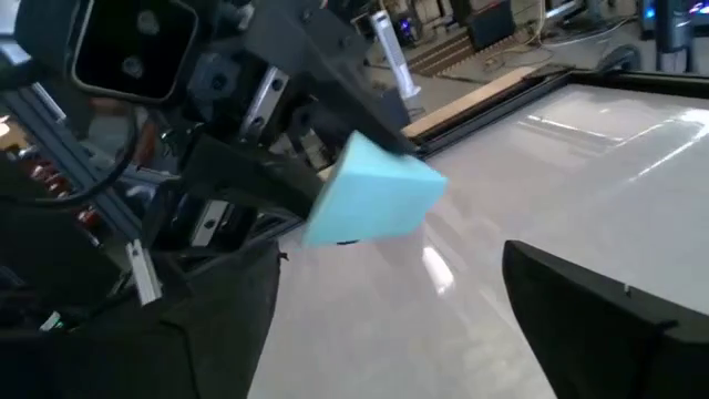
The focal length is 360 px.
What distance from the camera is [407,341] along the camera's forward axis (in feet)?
1.017

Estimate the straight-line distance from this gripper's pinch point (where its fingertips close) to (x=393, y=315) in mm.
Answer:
252

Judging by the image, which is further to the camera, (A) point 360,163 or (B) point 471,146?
(B) point 471,146

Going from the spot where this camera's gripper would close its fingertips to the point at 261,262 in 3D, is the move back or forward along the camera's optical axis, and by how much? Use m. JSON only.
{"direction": "back", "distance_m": 0.018}

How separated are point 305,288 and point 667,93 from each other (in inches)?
20.27

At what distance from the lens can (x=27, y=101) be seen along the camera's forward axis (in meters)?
0.446

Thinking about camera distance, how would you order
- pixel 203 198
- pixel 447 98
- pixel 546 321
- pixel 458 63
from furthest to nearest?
pixel 458 63 > pixel 447 98 > pixel 203 198 > pixel 546 321

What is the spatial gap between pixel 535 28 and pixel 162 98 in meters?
4.036

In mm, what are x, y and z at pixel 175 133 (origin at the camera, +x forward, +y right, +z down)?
(154, -77, -28)

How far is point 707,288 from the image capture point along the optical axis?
0.241 m

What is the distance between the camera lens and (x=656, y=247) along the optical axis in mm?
281

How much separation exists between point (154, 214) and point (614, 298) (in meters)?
0.173

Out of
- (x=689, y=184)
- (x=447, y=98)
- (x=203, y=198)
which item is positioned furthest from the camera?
(x=447, y=98)

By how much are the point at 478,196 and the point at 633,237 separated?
169mm

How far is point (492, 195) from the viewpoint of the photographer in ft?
1.416

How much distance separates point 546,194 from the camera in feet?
1.281

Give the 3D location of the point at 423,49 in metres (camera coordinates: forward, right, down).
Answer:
(3.745, 0.735, -1.560)

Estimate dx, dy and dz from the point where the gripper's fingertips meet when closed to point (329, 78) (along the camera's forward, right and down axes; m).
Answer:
(0.023, -0.019, -0.063)

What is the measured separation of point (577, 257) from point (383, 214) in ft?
0.831

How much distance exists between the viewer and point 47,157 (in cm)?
47.0

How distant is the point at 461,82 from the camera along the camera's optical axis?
3120 mm

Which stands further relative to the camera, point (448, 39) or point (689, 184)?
point (448, 39)

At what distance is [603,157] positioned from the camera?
399 mm

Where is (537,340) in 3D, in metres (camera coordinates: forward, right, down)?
(0.089, 0.046, 0.035)

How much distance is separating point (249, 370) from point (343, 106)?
0.089 metres

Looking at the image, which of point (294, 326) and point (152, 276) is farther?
point (152, 276)

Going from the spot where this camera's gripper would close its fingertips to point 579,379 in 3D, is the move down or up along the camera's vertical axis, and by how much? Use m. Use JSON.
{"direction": "down", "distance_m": 0.020}
